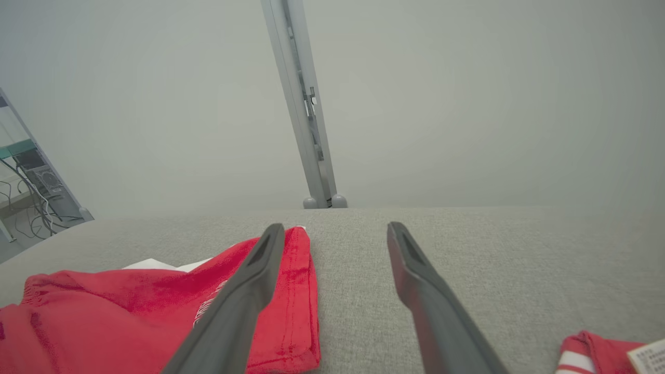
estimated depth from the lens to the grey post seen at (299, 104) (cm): 57
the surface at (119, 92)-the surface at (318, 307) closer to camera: surface at (318, 307)
